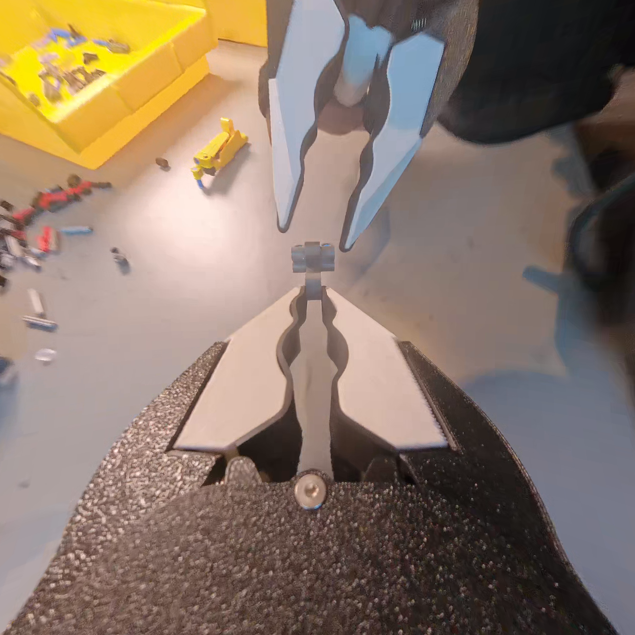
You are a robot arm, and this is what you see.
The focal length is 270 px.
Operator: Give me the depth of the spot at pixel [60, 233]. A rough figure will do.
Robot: Relative to the camera, the spot at pixel [60, 233] sits at a depth of 23 cm.
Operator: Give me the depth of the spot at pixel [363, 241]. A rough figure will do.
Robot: Relative to the camera, the spot at pixel [363, 241] sits at a depth of 21 cm.
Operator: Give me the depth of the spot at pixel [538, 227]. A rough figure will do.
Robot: Relative to the camera, the spot at pixel [538, 227] sits at a depth of 21 cm.
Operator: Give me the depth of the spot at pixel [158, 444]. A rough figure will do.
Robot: Relative to the camera, the spot at pixel [158, 444] sits at a depth of 6 cm.
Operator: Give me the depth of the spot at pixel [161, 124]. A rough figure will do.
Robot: Relative to the camera, the spot at pixel [161, 124] sits at a depth of 29 cm.
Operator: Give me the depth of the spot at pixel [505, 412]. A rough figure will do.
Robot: Relative to the camera, the spot at pixel [505, 412] sits at a depth of 16 cm.
